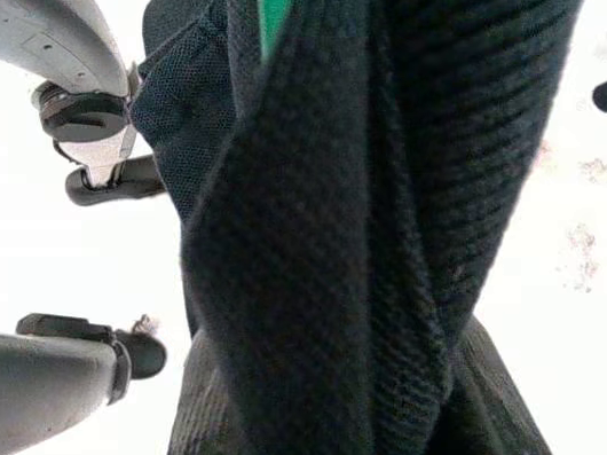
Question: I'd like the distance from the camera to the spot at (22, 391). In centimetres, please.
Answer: 28.0 centimetres

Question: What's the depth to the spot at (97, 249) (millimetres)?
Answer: 706 millimetres

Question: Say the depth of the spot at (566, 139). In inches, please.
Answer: 33.1 inches

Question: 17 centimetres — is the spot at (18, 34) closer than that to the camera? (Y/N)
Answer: N

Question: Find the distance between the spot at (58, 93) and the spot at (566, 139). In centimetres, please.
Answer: 82.8 centimetres

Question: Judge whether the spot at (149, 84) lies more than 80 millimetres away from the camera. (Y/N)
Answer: Y

